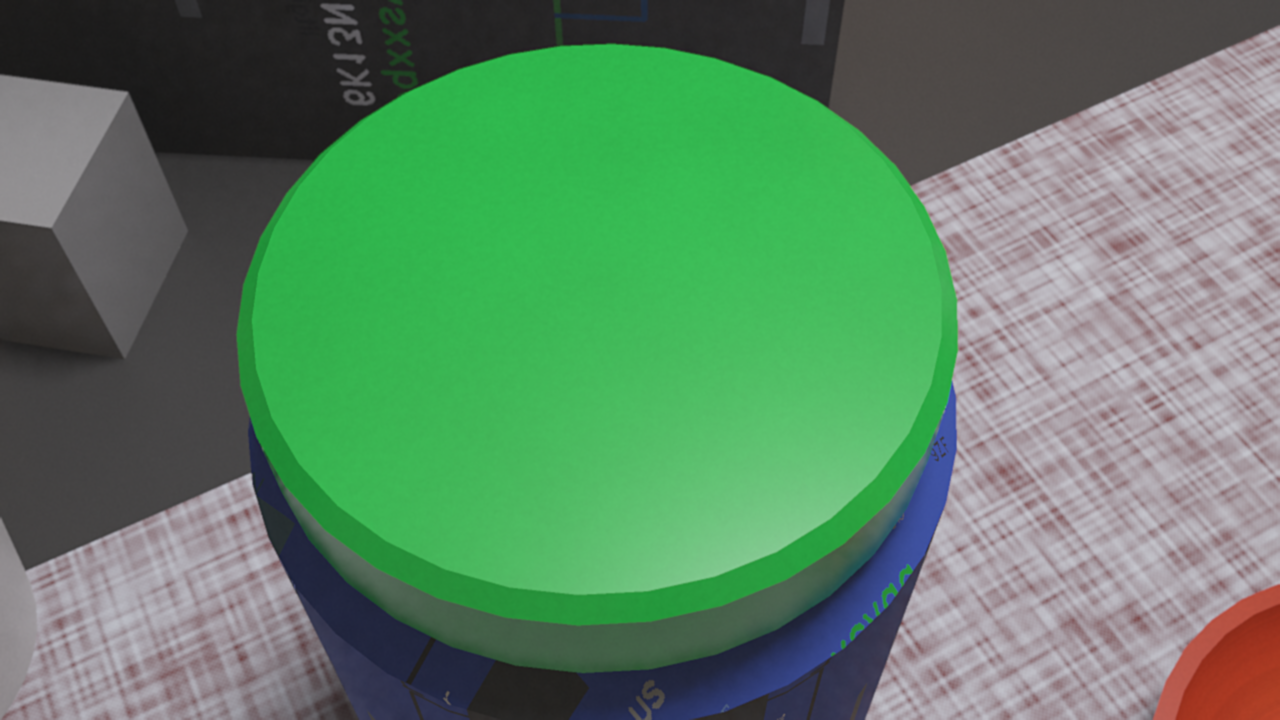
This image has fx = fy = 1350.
Prompt: Could you estimate how far the jar at (602, 395) is from the camera in metres? Return JSON.
Response: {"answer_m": 0.131}

Prompt: Camera distance of the point at (909, 20) in metres? Return JSON.
Response: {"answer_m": 0.333}

Prompt: Which is the more distant of the block at (79, 218) and the point at (448, 631)? Return JSON.
Response: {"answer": "block at (79, 218)"}

Prompt: From where this photo was taken, how far away is the point at (628, 32) in metres? Return JSON.
Response: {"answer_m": 0.269}

Prompt: Now find how far the block at (79, 218) is from the jar at (602, 395). I need it in metres. Return JSON.
Response: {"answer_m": 0.160}

Prompt: Say which is more distant from the camera: the point at (1176, 441) or the point at (767, 286). Return JSON.
Response: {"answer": "point at (1176, 441)"}

Prompt: Between the point at (767, 286) and the point at (909, 20), what's the distance in metres? Return JSON.
Response: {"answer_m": 0.216}

Prompt: How far back from the lens is the point at (825, 714) in metres? Return JSON.
Response: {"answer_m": 0.153}

